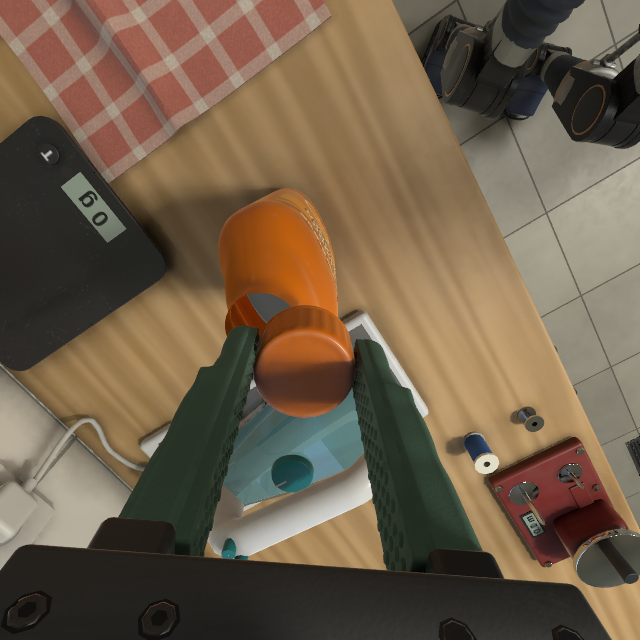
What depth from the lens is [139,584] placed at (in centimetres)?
5.2

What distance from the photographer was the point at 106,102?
0.354 meters

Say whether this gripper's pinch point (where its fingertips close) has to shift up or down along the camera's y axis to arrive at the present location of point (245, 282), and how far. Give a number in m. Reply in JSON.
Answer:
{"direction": "up", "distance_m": 0.031}

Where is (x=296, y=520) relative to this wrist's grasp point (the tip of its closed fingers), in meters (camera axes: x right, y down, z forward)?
(-0.013, 0.149, 0.156)

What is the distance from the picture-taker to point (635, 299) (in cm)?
139.3

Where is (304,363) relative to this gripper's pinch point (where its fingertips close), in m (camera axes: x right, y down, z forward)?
(0.000, 0.003, -0.020)

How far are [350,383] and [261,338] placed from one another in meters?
0.039

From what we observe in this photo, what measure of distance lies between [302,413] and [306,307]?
0.138ft

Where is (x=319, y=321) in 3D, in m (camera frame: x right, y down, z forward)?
(0.000, 0.001, 0.151)

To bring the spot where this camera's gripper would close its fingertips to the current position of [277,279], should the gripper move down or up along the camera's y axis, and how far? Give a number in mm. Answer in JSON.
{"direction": "up", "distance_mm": 33}

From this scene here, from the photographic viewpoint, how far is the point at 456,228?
40.1 cm

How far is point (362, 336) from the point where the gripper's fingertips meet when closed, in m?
0.259

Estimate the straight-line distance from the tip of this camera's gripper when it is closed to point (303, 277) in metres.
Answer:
0.054

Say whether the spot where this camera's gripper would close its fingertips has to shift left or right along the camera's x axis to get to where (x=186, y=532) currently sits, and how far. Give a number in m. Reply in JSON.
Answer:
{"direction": "left", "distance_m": 0.018}

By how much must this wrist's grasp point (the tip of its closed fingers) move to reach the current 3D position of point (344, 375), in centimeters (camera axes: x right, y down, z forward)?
(1.5, 0.8, -1.8)

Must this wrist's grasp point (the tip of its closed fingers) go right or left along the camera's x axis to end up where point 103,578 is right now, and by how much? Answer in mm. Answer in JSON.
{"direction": "left", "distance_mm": 22}

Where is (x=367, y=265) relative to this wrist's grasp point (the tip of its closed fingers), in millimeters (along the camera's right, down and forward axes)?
(55, -69, 246)

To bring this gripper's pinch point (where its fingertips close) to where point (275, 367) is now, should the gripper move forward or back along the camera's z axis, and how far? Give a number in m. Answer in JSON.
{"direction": "back", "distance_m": 0.020}

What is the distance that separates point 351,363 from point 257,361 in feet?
0.113

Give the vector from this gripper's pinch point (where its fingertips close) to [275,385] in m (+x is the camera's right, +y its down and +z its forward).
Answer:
(-0.011, 0.012, -0.017)
